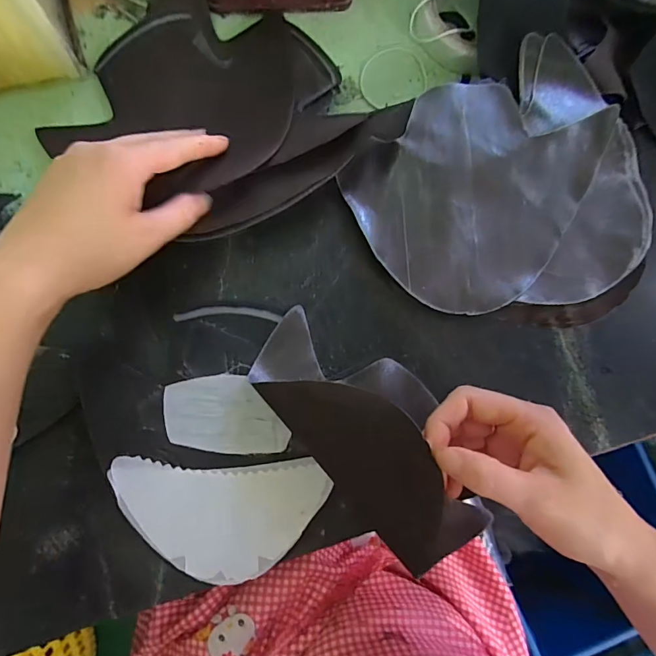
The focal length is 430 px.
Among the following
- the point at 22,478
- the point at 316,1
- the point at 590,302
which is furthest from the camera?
the point at 316,1

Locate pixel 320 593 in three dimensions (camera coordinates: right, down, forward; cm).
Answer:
(-0.7, 23.0, 36.5)

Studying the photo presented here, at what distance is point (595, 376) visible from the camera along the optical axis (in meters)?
0.322

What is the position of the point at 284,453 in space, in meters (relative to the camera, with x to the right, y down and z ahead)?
(-0.031, 0.089, 0.301)

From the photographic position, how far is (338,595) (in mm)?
373

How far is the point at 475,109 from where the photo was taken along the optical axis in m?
0.330

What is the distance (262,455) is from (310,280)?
13.1 centimetres

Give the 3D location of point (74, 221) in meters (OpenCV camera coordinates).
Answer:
(-0.130, -0.054, 0.220)

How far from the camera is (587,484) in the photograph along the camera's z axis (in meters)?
0.223

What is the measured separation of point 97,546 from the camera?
29.2 cm

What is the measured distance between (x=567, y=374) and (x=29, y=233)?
13.89 inches

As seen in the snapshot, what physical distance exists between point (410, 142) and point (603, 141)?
5.39 inches

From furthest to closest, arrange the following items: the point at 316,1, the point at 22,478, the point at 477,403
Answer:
1. the point at 316,1
2. the point at 22,478
3. the point at 477,403

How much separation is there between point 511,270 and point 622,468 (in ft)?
1.593

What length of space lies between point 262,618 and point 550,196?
397mm

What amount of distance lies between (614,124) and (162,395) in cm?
37.3

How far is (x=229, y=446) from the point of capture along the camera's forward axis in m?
0.300

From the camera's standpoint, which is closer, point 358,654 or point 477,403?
point 477,403

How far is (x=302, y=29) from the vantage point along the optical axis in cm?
36.8

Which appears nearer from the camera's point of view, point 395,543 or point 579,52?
point 395,543

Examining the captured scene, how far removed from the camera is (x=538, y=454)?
233 millimetres

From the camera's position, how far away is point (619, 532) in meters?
0.219

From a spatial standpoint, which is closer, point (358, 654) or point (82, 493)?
point (82, 493)
